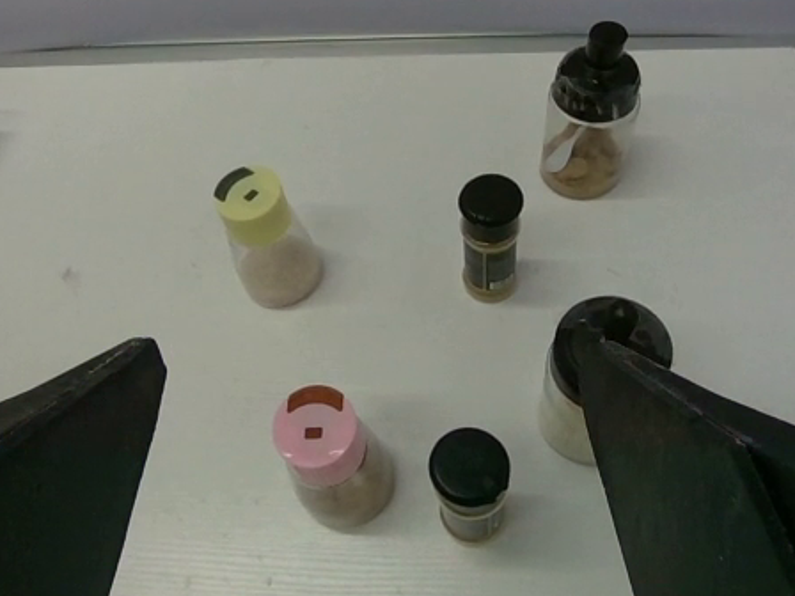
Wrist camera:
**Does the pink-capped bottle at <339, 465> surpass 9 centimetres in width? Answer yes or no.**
no

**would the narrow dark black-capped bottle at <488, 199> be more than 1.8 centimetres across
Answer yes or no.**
yes

